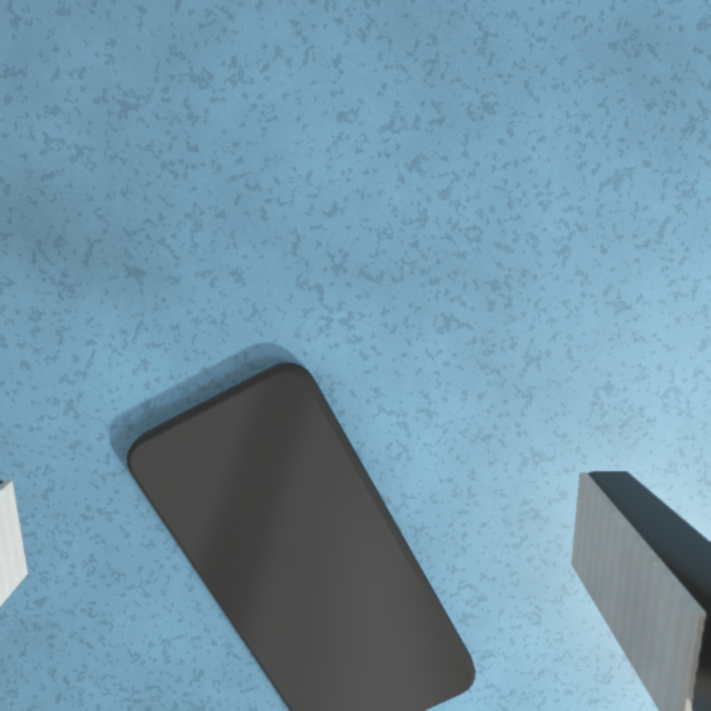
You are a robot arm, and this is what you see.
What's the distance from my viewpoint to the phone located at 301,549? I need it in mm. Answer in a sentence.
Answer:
The camera sees the phone located at 301,549 at a depth of 223 mm.
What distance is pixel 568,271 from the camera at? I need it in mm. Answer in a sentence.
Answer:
Pixel 568,271 has a depth from the camera of 209 mm.
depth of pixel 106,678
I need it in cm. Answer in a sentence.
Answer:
Along the camera's viewing axis, pixel 106,678 is 24.4 cm out.
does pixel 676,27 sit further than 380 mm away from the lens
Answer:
No.
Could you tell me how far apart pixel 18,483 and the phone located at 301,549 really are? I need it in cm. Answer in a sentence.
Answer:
The straight-line distance between pixel 18,483 and the phone located at 301,549 is 10.5 cm.
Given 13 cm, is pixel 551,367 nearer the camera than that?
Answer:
No.
